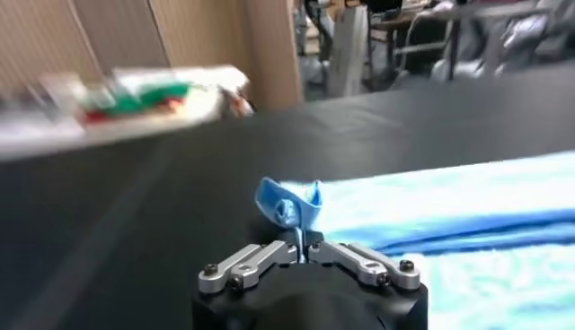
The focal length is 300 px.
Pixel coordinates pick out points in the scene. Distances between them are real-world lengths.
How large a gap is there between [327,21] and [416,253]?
3.71 metres

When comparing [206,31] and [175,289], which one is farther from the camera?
[206,31]

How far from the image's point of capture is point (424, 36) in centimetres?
344.0

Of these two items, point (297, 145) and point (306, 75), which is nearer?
point (297, 145)

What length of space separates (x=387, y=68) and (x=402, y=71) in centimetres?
171.0

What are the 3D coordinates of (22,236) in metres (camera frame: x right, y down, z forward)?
(-0.298, 0.079, 0.328)

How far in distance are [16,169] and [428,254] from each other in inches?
25.60

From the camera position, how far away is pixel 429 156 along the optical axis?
344mm

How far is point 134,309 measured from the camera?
0.725 feet

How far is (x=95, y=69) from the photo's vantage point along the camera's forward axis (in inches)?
68.80

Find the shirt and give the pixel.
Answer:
(448,202)

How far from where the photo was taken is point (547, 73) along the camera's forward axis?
513 millimetres

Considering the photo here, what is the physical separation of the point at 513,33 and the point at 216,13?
5.674 ft

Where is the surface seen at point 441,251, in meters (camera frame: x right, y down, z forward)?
(0.121, 0.067, 0.231)

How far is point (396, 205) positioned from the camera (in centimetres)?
25.5

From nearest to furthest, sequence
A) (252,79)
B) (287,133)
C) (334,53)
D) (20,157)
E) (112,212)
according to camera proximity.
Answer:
(112,212), (287,133), (20,157), (252,79), (334,53)

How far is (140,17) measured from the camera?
1.48m

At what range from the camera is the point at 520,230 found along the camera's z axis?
222 mm
